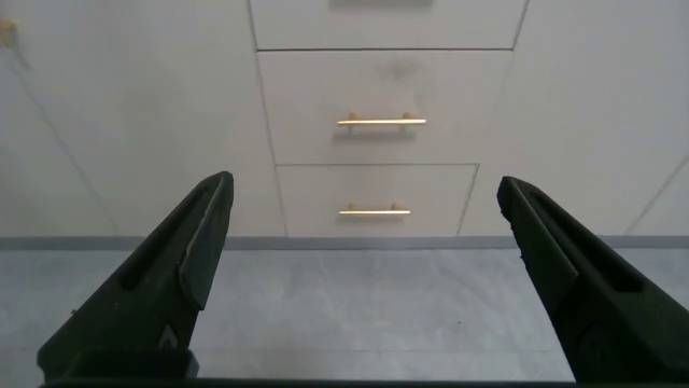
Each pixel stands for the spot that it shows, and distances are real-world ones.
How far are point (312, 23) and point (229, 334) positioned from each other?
62.2cm

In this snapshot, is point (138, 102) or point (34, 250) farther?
point (34, 250)

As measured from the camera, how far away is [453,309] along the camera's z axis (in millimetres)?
785

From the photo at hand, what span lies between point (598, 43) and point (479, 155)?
0.791 ft

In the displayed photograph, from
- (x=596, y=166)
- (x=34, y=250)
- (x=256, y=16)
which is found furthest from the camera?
(x=34, y=250)

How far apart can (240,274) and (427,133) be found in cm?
54.3

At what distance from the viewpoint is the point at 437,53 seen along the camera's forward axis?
0.53 metres

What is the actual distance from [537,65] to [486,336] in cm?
54.2

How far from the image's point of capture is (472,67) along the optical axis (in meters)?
0.55

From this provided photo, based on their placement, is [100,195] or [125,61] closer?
[125,61]

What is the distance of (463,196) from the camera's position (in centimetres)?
72.4

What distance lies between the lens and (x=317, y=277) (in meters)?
0.84

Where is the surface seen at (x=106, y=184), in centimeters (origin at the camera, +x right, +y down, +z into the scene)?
(-48.4, -2.1, 71.2)

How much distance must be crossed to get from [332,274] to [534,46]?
61.1 cm

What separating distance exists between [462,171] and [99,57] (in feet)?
2.11

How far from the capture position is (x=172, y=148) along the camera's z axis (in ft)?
2.12

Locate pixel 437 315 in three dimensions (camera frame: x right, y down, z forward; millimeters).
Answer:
(208, 265, 775)

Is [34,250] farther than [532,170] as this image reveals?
Yes

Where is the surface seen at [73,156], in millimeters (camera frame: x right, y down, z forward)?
(-515, -73, 666)

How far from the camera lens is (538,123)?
0.61 metres

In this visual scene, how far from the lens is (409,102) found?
0.59m

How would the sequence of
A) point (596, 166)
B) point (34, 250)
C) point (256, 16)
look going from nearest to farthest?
point (256, 16) < point (596, 166) < point (34, 250)

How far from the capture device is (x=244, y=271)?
2.792 ft
